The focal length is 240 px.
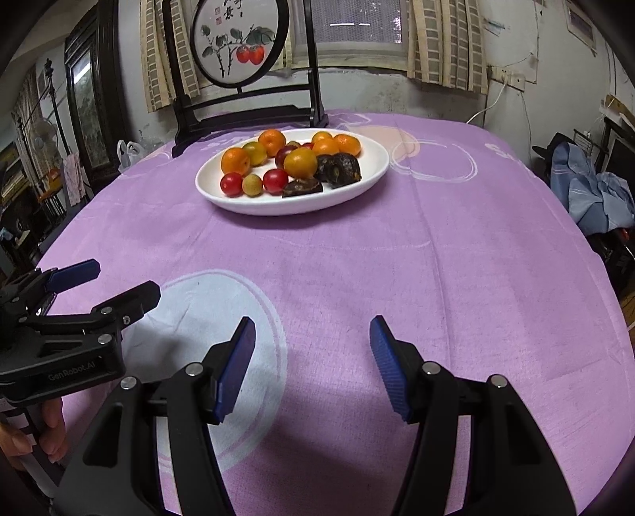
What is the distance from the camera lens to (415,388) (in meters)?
0.070

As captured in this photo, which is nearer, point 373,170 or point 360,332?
point 360,332

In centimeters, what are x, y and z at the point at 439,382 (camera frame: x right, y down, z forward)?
(4.2, 4.1, 6.6)

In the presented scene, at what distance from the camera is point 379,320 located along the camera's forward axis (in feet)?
0.379

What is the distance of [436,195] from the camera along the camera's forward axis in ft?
0.854

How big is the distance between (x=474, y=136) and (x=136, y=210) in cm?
66.2

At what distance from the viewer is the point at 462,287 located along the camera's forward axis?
170 millimetres

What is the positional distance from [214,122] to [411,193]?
0.496m

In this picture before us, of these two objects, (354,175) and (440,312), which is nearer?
(440,312)

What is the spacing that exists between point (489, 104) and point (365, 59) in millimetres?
588

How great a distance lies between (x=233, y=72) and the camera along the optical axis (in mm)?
398

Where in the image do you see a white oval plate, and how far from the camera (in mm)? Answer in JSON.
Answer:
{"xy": [277, 208], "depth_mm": 220}

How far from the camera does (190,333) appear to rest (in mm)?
164

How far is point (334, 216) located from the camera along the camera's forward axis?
252mm

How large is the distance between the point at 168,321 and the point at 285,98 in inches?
44.26

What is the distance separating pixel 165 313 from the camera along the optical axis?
0.583 ft

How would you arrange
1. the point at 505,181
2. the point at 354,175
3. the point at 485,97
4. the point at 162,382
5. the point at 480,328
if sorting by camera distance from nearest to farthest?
the point at 162,382 → the point at 480,328 → the point at 354,175 → the point at 505,181 → the point at 485,97

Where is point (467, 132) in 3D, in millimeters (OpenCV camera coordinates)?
(343, -285, 415)
